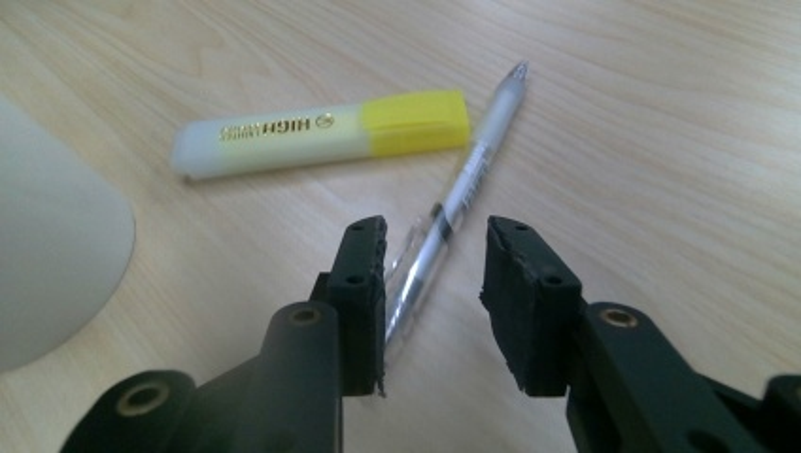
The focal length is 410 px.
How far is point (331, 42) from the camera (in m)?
0.209
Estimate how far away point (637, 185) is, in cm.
15.3
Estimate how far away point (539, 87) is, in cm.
18.1
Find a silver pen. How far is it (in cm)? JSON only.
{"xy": [412, 268], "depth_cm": 13.4}
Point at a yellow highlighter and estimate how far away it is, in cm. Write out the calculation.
Position in the image: (407, 123)
Endpoints: (173, 151), (467, 116)
Apparent span = √((467 - 173)² + (151 - 116)²) = 296 px
Actual span ≈ 11.7 cm
Depth = focal length · actual span / apparent span = 410 · 11.7 / 296 = 16.2 cm
